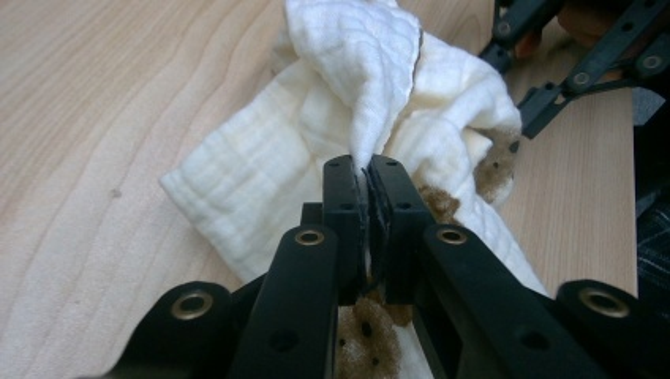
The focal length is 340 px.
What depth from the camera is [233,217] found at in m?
0.119

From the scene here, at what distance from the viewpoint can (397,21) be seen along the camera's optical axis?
5.62 inches

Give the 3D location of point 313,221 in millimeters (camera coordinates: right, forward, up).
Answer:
(-5, 87, -8)

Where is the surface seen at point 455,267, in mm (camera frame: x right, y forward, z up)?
(22, 63, -14)

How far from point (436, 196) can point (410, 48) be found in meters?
0.064

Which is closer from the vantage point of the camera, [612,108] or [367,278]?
[367,278]

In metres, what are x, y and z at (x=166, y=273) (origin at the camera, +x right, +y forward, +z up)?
(-0.063, 0.128, -0.032)

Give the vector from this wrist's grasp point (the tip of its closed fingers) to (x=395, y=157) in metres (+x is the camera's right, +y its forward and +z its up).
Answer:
(0.011, 0.006, 0.013)

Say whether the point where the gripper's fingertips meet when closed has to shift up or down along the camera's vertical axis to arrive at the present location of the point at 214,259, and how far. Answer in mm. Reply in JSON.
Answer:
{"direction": "down", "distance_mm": 24}

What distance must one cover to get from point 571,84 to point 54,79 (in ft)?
0.751

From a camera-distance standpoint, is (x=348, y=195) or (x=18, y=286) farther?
(x=18, y=286)

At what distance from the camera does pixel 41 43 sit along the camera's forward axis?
156 millimetres

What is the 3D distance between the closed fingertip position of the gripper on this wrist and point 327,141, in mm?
25

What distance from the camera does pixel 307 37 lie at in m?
0.125

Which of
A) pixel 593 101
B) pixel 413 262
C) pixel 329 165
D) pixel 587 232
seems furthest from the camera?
pixel 593 101

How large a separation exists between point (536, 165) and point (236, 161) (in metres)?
0.159

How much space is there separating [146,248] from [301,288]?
96mm

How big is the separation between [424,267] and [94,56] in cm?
17.6

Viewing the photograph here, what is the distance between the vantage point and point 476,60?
139mm

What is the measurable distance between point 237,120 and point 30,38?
11.8 centimetres

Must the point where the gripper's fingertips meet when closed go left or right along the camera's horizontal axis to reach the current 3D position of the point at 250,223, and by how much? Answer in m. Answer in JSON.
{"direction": "left", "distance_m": 0.039}

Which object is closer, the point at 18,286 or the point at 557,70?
the point at 18,286

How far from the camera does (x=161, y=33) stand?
17.1 centimetres

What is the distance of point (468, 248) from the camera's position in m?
0.069

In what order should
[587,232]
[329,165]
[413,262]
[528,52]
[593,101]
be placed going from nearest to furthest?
[413,262] < [329,165] < [587,232] < [528,52] < [593,101]

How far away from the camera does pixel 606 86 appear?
0.509ft

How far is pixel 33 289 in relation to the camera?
11.7 cm
